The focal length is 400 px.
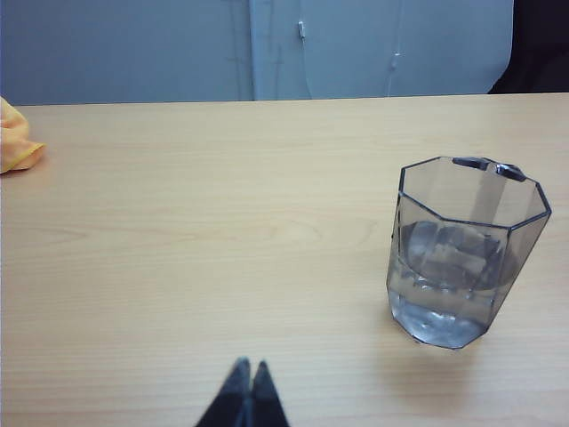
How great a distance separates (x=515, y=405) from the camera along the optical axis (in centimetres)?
22.6

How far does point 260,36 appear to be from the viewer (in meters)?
1.676

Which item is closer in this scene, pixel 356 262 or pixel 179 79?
pixel 356 262

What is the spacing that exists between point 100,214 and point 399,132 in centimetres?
38.8

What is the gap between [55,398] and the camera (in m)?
0.233

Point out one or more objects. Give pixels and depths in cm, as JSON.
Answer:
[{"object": "orange cloth", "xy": [16, 137], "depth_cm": 46.4}]

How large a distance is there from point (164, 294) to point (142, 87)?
5.460 ft

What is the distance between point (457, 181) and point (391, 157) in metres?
0.233

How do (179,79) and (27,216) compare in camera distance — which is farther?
(179,79)

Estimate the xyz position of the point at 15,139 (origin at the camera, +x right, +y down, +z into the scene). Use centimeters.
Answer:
(-31.3, -8.5, 45.8)

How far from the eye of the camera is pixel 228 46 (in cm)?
168.7

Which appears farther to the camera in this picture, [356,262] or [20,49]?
[20,49]

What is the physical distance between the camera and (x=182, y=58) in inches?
66.87

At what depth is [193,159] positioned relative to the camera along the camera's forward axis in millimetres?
487

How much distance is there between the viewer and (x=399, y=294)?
256 millimetres

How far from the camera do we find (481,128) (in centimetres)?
56.8

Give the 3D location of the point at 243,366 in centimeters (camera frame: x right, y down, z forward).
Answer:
(-3.0, 9.3, 24.9)

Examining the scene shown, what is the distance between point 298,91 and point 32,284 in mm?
1631
